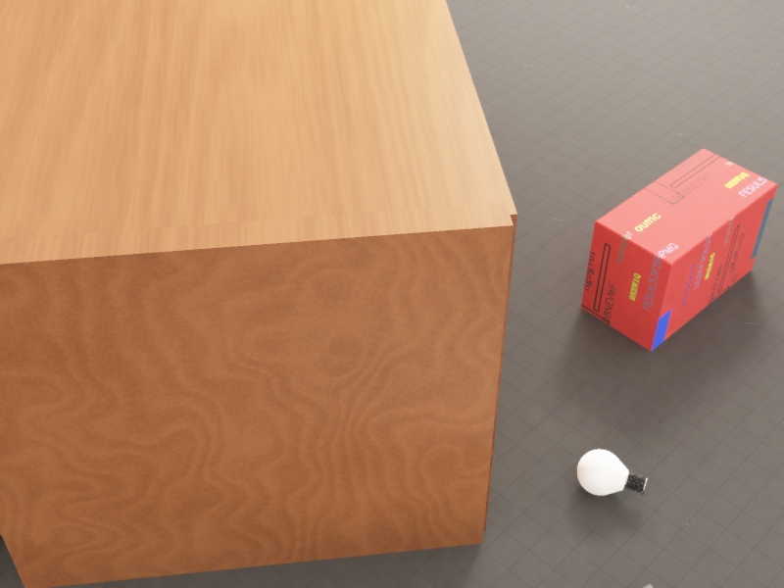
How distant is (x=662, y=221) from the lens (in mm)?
699

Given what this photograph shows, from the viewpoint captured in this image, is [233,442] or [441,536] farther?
[441,536]

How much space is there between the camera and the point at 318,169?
0.48 meters

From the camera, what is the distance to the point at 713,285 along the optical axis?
2.436ft

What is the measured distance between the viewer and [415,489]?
1.844 feet

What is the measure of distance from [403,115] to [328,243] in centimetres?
10.3

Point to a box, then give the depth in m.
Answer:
(675,247), 0.679 m

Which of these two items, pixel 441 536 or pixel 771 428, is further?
pixel 771 428

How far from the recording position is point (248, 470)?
0.54 meters

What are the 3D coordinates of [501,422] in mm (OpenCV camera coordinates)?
(71, 84, 673)

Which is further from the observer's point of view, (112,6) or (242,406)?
(112,6)

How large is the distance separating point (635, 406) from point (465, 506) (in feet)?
0.55

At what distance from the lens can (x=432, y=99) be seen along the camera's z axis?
1.711ft

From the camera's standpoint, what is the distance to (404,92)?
0.53m

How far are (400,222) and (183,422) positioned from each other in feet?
0.50

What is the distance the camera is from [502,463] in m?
0.65

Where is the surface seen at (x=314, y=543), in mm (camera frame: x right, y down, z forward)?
(-44, 141, 585)

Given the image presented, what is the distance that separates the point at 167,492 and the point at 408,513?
133 millimetres
